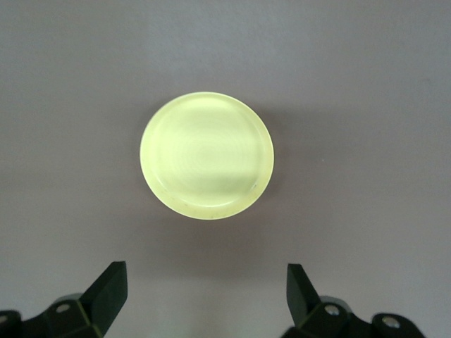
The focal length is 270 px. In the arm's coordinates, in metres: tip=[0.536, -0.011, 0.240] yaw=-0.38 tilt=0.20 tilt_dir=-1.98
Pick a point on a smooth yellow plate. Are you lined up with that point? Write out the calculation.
Smooth yellow plate: at (206, 155)
Going straight down, the gripper lands at: (218, 158)
Gap right in the image: about -0.019 m
Gap up in the image: about 0.003 m
Image right, in the arm's axes = (cos(yaw), sin(yaw)) = (cos(-0.38), sin(-0.38)) = (0.929, -0.371)
Image up, in the arm's axes = (-sin(yaw), cos(yaw)) = (0.371, 0.929)
Move = gap right * image right + gap up * image up = -0.019 * (0.929, -0.371) + 0.003 * (0.371, 0.929) = (-0.017, 0.010) m
Goal = tip + move = (0.536, -0.011) + (-0.017, 0.010) = (0.519, -0.001) m
Distance to move = sqrt((-0.017)^2 + 0.010^2) = 0.01972 m
Lined up (within 0.02 m)? 0.01972 < 0.02, so yes
